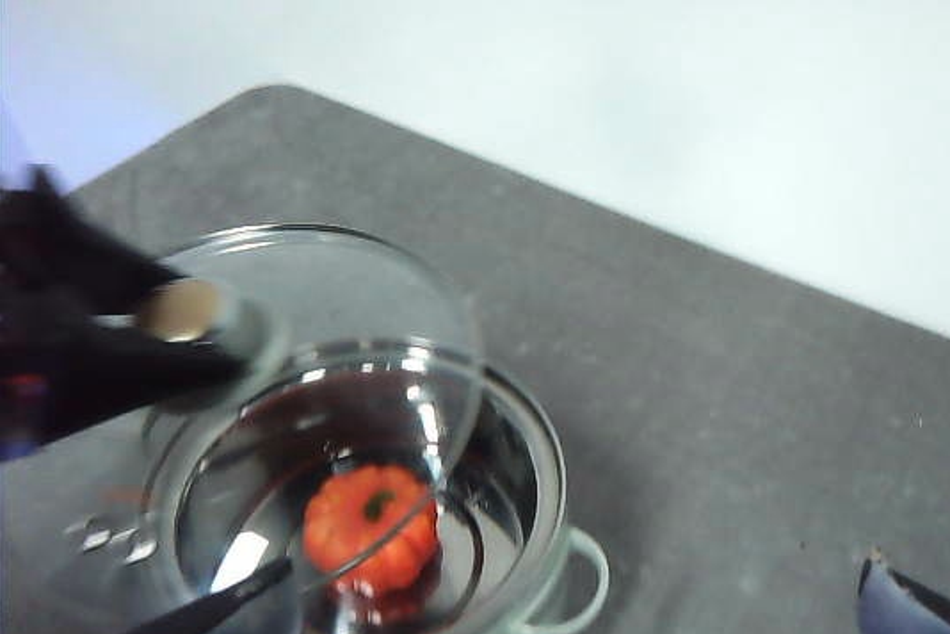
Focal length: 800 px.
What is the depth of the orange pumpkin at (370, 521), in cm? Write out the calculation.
Actual size ≈ 8.1 cm
Endpoints: (370, 465), (370, 595)
Apparent size = 595 - 465 = 130 px
Distance = focal length * actual size / apparent size = 800 * 8.1 / 130 = 49.8 cm
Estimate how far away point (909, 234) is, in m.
0.724
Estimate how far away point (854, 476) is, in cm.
66.0
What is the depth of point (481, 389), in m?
0.507
